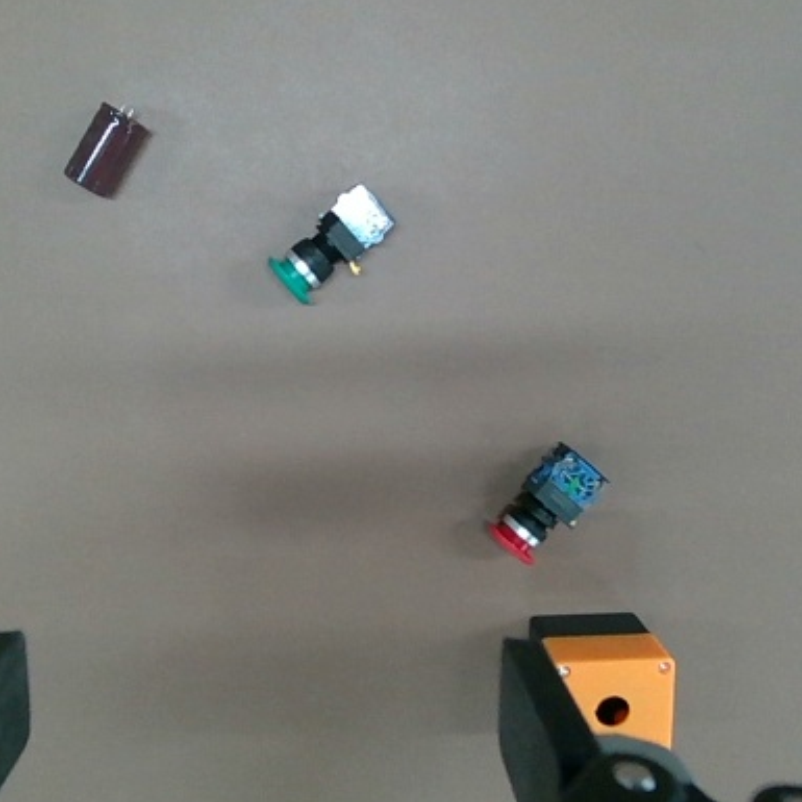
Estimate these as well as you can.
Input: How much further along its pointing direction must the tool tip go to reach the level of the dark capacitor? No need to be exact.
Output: The fingertips would draw even with the dark capacitor after a forward move of 35 cm.
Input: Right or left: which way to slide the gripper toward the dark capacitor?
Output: The dark capacitor is positioned to the gripper's left.
